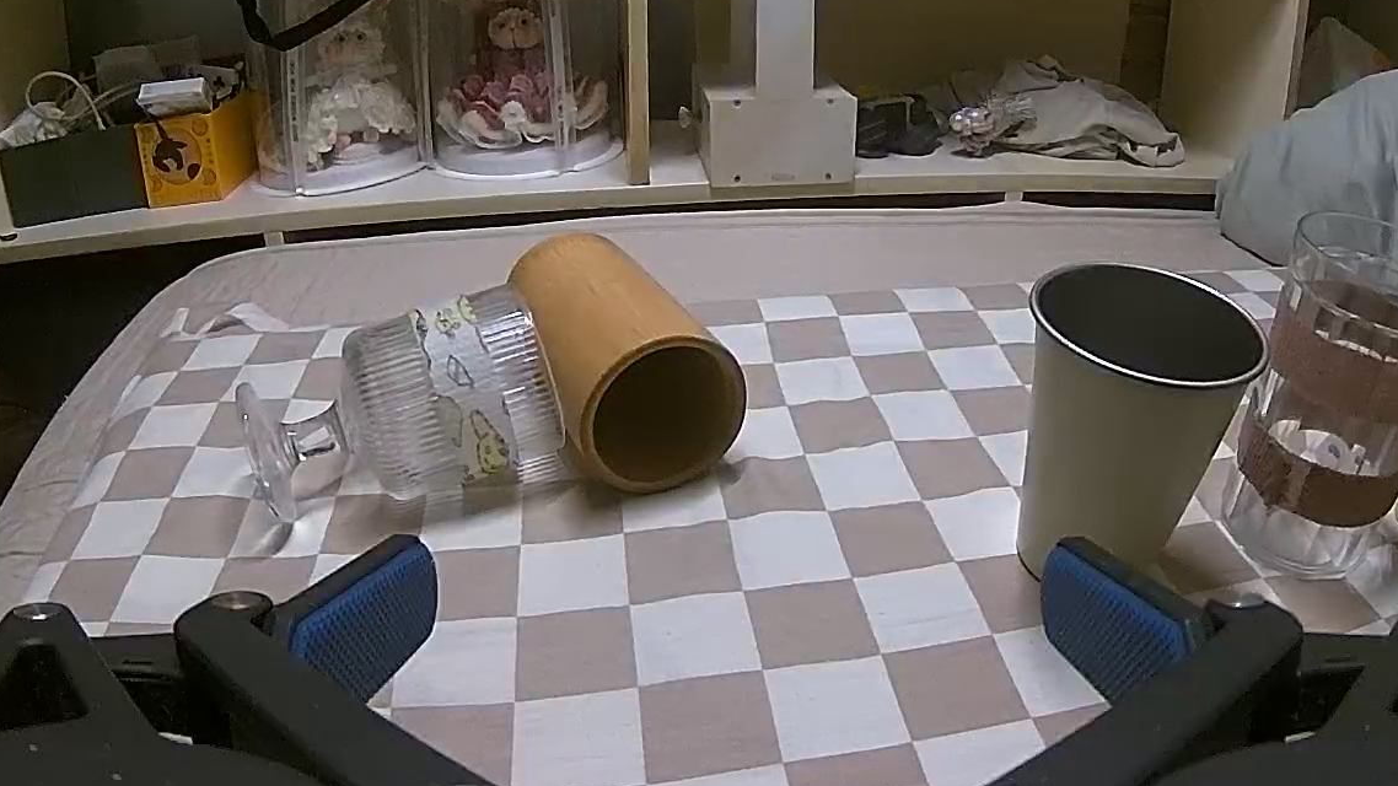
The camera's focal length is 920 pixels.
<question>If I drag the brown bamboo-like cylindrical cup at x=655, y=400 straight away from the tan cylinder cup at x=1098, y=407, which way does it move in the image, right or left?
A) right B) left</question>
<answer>B</answer>
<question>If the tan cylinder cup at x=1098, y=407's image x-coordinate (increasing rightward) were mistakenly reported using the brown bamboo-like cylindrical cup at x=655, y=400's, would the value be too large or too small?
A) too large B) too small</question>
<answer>B</answer>
